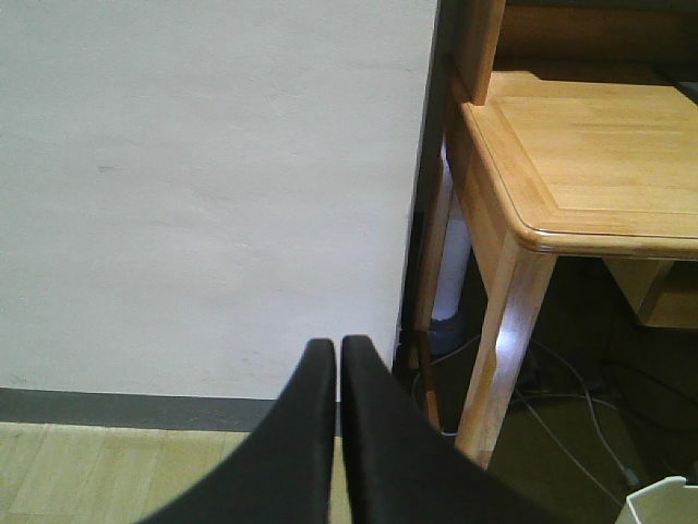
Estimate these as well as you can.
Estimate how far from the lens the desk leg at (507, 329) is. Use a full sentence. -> Relative to the camera, the desk leg at (507, 329) sits at a depth of 58.2 cm.
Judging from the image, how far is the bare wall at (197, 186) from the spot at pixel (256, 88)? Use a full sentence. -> The actual distance between the bare wall at (197, 186) and the spot at pixel (256, 88) is close to 18.1 cm.
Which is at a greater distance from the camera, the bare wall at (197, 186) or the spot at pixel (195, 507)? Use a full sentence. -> As for the bare wall at (197, 186) and the spot at pixel (195, 507), the farther away is the bare wall at (197, 186).
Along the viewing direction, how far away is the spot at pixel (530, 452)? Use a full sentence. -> The range from the camera to the spot at pixel (530, 452) is 116.4 cm.
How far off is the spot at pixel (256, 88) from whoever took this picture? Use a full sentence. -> The depth at the spot at pixel (256, 88) is 71.7 cm.
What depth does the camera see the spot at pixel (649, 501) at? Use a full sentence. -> The photo places the spot at pixel (649, 501) at a depth of 59.2 cm.
